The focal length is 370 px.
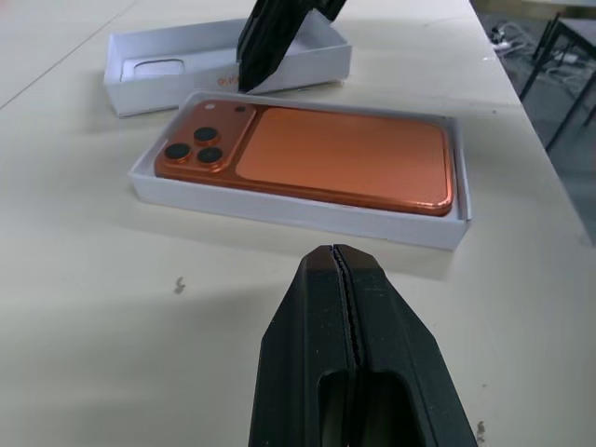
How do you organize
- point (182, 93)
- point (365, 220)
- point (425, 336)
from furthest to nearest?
point (182, 93)
point (365, 220)
point (425, 336)

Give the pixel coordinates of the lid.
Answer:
(224, 58)

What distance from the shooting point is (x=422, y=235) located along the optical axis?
18.4 cm

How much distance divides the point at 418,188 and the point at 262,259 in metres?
0.09

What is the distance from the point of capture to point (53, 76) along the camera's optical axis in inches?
13.20

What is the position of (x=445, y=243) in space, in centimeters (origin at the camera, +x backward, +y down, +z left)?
(-18.7, 0.9, -7.5)

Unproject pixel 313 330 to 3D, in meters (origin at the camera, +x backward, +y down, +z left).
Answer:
(-0.063, 0.018, -0.003)

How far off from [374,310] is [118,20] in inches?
19.59

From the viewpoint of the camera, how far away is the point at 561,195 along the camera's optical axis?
0.726 ft

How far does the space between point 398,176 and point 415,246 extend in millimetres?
39

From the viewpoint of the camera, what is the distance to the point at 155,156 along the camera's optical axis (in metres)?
0.22

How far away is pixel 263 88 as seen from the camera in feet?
0.94

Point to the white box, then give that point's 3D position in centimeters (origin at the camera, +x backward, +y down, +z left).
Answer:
(279, 207), at (-19.0, -0.9, 1.0)

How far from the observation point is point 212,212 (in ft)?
0.68

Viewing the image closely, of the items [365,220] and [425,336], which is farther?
[365,220]

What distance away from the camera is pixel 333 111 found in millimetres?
235

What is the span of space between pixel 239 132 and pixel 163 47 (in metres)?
0.18

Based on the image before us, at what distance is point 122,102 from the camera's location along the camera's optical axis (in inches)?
10.61

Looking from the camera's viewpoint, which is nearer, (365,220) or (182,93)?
(365,220)
